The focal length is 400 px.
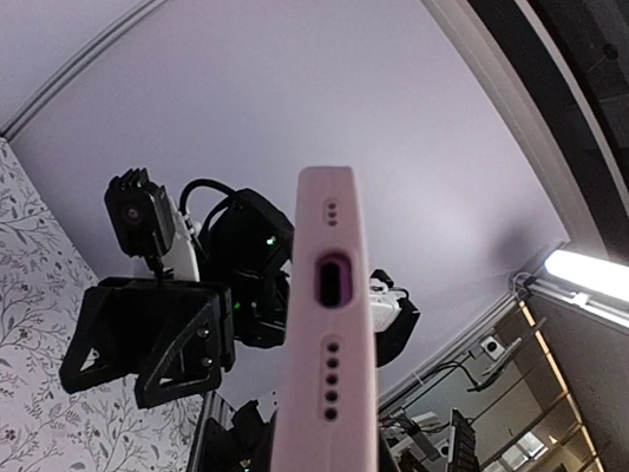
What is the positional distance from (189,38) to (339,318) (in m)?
0.849

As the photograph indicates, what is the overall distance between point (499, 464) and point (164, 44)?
17.492ft

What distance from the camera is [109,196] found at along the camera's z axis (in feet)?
0.732

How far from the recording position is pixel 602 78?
187.8cm

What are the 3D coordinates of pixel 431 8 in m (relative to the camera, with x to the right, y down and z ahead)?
(0.268, -0.521, 0.796)

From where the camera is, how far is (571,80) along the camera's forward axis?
5.573 feet

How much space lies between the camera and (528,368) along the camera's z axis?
12.963ft

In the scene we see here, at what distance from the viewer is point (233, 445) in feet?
2.106

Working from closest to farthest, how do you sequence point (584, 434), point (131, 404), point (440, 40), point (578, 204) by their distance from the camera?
1. point (131, 404)
2. point (440, 40)
3. point (578, 204)
4. point (584, 434)

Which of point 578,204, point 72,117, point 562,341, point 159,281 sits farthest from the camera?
point 562,341

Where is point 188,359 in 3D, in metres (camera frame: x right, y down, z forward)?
(-0.083, 0.081, 0.248)

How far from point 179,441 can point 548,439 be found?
5.340 metres

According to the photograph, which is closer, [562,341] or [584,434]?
[562,341]

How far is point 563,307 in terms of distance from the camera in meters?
0.714

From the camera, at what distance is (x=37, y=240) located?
1.968ft

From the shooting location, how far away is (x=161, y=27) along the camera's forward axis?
28.85 inches

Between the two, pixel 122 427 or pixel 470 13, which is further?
pixel 470 13

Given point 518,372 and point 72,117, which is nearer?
point 72,117

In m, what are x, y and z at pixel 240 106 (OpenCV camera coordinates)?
(-0.152, -0.261, 0.779)

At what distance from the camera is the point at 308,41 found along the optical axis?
77.7 centimetres

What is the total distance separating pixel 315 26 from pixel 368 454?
86.6 centimetres

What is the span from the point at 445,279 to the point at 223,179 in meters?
0.536

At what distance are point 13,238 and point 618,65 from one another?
2.717 meters
